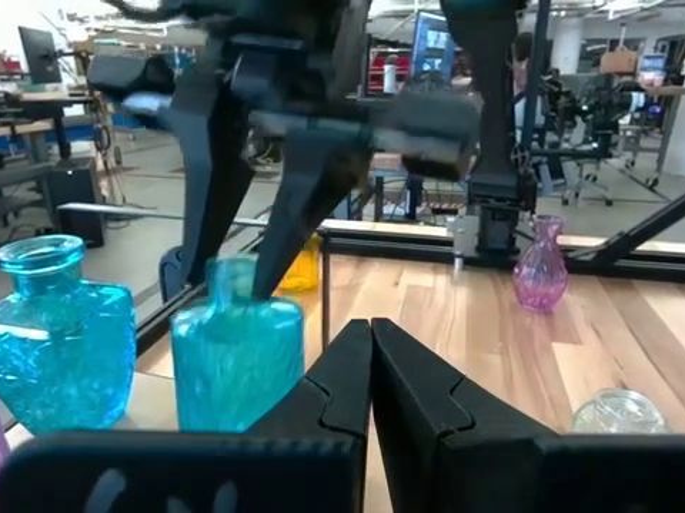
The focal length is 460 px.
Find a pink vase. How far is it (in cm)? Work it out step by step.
Position in the image: (538, 272)
Edge pixels: (540, 215), (540, 311)
Span in the image = 311 − 215 = 96 px
Actual span ≈ 11.4 cm
Distance = focal length × actual span ÷ span in the image = 460 × 11.4 ÷ 96 = 54.6 cm
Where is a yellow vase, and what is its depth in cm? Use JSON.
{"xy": [301, 278], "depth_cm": 61.6}
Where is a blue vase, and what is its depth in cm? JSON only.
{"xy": [53, 335], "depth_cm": 26.0}
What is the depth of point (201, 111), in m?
0.199
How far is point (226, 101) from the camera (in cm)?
20.9
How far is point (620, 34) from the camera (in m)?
4.295
